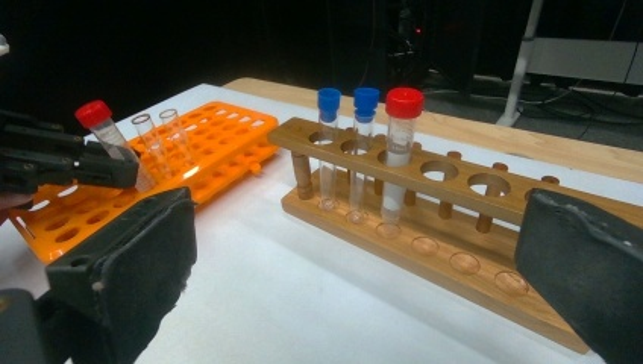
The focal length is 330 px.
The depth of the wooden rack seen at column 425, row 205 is 11.1 in.
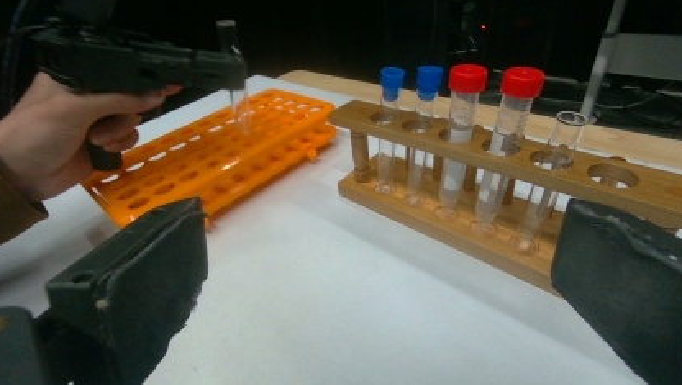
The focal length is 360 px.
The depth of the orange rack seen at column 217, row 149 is 14.0 in.
